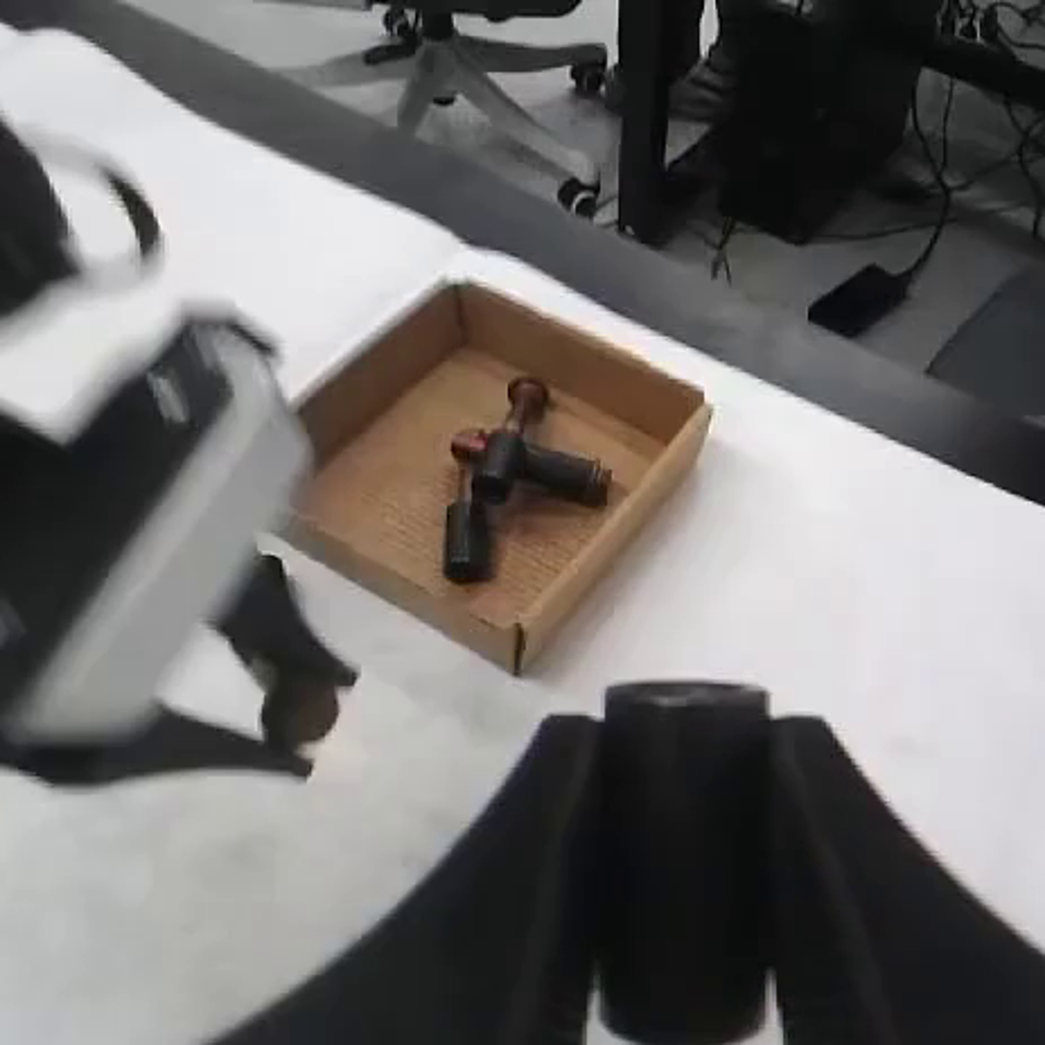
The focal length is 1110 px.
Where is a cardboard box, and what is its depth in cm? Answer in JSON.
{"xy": [432, 382], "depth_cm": 55.4}
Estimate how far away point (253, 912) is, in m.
0.387
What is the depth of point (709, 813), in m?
0.105
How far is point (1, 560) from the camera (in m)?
0.159
